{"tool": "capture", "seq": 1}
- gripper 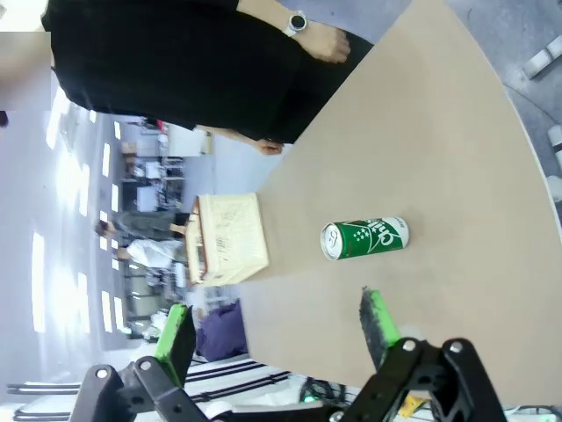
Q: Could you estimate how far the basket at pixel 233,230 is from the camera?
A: 992 mm
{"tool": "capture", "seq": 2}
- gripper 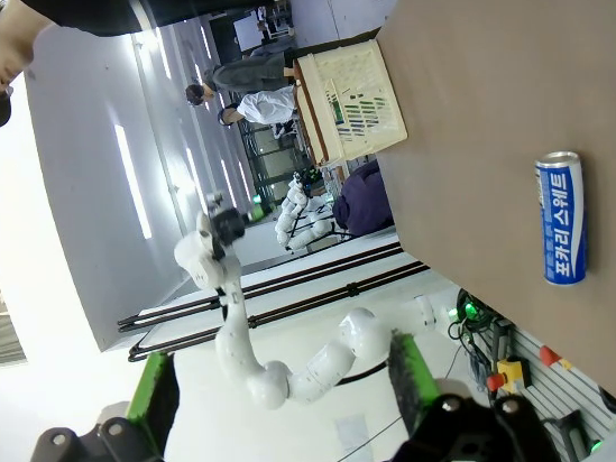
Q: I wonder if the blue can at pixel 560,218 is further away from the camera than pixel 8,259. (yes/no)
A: No
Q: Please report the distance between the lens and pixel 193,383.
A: 1911 mm
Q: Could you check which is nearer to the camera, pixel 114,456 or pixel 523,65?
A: Pixel 114,456
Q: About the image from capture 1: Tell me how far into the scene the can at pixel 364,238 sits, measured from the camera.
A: 432 mm
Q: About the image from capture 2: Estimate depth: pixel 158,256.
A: 3493 mm
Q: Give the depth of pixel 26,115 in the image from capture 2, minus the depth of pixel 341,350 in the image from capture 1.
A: 1424 mm
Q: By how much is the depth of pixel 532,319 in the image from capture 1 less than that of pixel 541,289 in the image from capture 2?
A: 222 mm
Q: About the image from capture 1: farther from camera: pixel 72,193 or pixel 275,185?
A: Pixel 72,193
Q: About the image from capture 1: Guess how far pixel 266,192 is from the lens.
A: 1000 mm
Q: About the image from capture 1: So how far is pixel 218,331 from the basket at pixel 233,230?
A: 1404 mm
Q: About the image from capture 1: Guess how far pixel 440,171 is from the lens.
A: 415 mm
